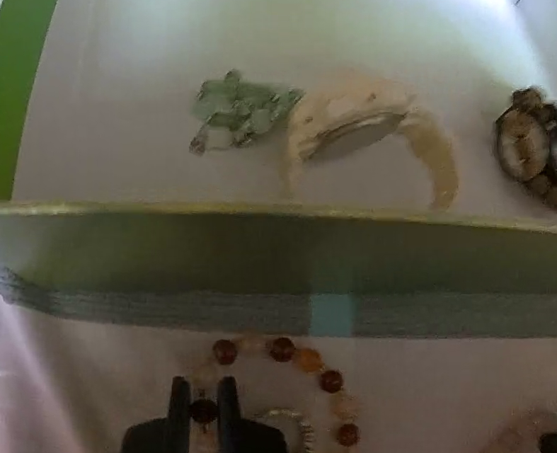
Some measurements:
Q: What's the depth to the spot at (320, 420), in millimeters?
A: approximately 131 mm
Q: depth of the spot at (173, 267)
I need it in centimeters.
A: approximately 10.6 cm
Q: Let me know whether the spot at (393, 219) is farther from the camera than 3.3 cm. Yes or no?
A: yes
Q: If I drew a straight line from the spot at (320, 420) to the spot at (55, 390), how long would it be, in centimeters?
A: approximately 8.6 cm
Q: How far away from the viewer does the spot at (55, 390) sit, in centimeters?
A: approximately 11.6 cm
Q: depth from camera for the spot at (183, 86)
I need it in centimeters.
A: approximately 16.4 cm
